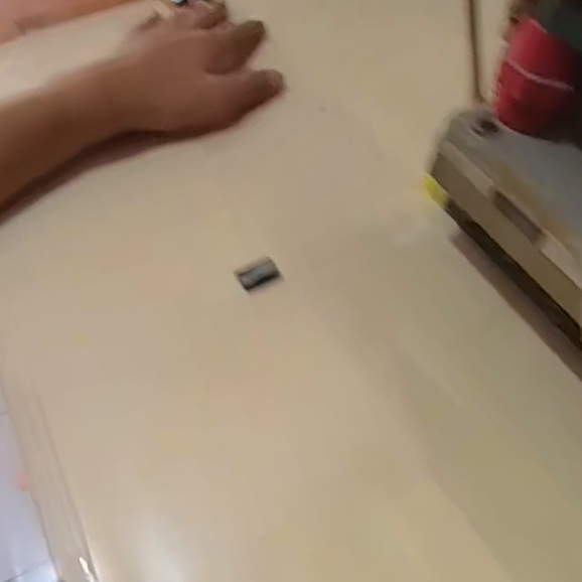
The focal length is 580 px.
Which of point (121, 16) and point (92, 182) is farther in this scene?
point (121, 16)

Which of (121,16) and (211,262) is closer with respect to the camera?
(211,262)

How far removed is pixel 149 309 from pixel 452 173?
0.210 m

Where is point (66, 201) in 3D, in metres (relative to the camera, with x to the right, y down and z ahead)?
(-0.136, -0.054, 0.350)

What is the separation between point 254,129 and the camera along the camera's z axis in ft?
1.316

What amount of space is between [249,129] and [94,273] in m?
0.145

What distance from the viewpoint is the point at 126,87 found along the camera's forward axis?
363 mm

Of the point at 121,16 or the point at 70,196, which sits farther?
the point at 121,16

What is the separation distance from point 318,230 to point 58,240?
17.3cm

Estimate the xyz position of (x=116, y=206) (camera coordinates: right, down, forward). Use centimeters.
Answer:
(-10.7, -5.2, 35.4)

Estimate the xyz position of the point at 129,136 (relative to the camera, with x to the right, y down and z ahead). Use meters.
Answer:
(-0.108, -0.103, 0.383)

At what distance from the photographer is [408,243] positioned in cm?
43.3

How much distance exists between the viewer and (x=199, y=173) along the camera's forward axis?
1.252 feet

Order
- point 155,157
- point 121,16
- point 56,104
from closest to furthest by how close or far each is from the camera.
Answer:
point 56,104 < point 155,157 < point 121,16

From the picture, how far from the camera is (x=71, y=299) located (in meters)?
0.360

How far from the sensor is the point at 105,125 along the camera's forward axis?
36.7 cm

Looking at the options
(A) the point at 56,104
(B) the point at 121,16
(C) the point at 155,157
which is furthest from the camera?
(B) the point at 121,16

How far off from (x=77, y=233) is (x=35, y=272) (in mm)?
35

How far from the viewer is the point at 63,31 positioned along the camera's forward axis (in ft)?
1.560

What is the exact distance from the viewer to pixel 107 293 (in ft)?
1.198

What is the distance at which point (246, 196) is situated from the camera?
0.391m

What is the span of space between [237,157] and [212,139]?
21 mm

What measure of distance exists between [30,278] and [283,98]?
0.215m
